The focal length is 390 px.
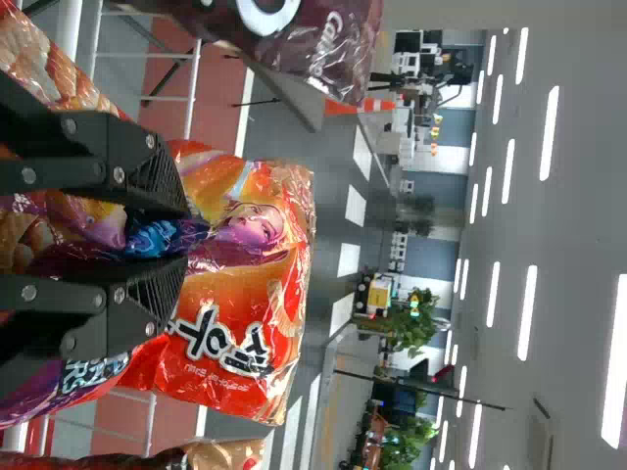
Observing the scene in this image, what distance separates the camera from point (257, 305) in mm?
190

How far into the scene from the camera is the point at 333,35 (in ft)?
0.665

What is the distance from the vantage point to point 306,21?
7.69 inches

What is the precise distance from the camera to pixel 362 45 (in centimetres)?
21.5

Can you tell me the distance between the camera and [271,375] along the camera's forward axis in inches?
7.88

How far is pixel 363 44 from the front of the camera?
21.6 cm

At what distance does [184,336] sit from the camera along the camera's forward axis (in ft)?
0.618

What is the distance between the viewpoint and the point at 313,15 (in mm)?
196
